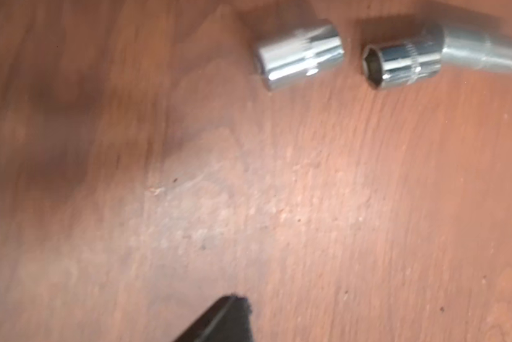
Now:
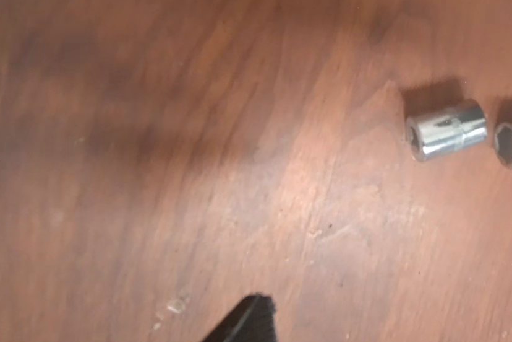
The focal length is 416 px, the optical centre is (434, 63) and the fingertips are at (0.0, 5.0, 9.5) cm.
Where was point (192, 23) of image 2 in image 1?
out of view
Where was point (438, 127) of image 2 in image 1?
[284, 50]
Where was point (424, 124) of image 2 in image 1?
[268, 49]
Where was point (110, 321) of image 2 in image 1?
out of view
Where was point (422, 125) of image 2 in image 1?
[266, 50]
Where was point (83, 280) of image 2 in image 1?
out of view
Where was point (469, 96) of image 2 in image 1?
[323, 17]
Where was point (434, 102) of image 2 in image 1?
[281, 26]
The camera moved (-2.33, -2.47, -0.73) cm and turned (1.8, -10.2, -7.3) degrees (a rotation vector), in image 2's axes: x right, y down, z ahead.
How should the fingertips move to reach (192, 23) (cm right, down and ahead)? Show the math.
Match in image 1: out of view, so can't triangulate
Depth by eye ≈ 11.5 cm
Right of the camera = (x − centre x) × depth ÷ focal length = (192 − 434) × 11.5 ÷ 416 = -6.7 cm
Down from the camera = (y − centre y) × depth ÷ focal length = (23 − 63) × 11.5 ÷ 416 = -1.1 cm
Offset = (right, down, depth) − fingertips = (-6.7, -1.1, 11.5) − (0.0, 5.0, 9.5) = (-6.7, -6.1, 2.0) cm
Would closing now pinch that exact spot? no
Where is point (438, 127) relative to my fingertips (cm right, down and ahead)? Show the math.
Match in image 1: (284, 50)
Lens distortion: small
Without the rotation = (284, 50) rotated by (-1.8, 10.2, 7.3) degrees = (365, 50)
Disparity in y = 50 − 127 = -77 px
Pixels from centre = 50 − 63 = -13 px
Depth = (focal length × move down − pixels from centre × move ahead) ÷ disparity = (416 × (-2.47) − (-13) × (-0.73)) ÷ (-77) = (-1027.52 − 9.49) ÷ (-77) = -1037.01 ÷ (-77) = 13.5 cm
Right of the camera = (x − centre x) × depth ÷ focal length = (438 − 434) × 13.5 ÷ 416 = 0.1 cm
Down from the camera = (y − centre y) × depth ÷ focal length = (127 − 63) × 13.5 ÷ 416 = 2.1 cm
Offset = (right, down, depth) − fingertips = (0.1, 2.1, 13.5) − (0.0, 5.0, 9.5) = (0.1, -2.9, 4.0) cm
Would closing now pinch that exact spot? no
